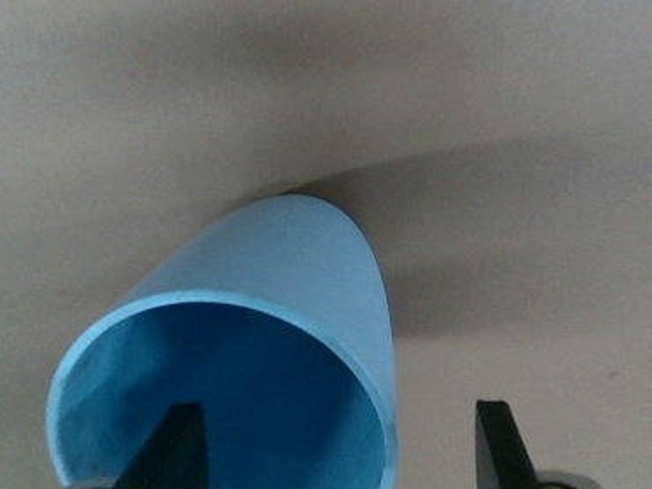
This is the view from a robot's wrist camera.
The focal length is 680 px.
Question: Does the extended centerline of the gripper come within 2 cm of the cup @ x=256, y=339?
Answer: no

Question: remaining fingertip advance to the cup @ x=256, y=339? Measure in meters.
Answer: 0.087 m in the pointing direction.

